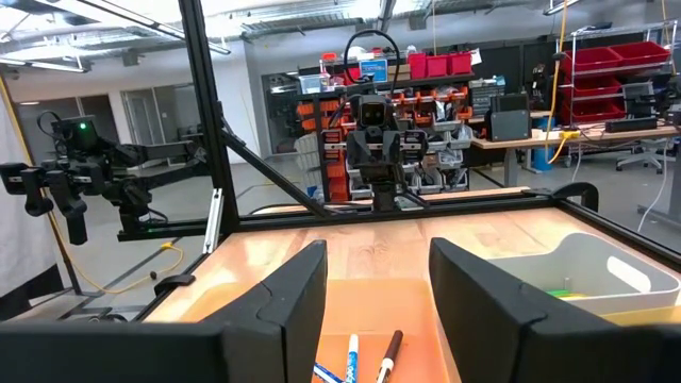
Query: What's the depth to the surface at [197, 34]? No need to be exact.
Result: 0.7 meters
Query: What's the depth to the surface at [347, 227]? No need to be exact.
Result: 0.8 meters
Query: What's the depth to the surface at [635, 153]? No need to be exact.
Result: 4.1 meters
Query: What's the depth to the surface at [327, 195]? No need to be exact.
Result: 2.8 meters
Query: What's the depth to the surface at [113, 298]? No need to be exact.
Result: 2.3 meters
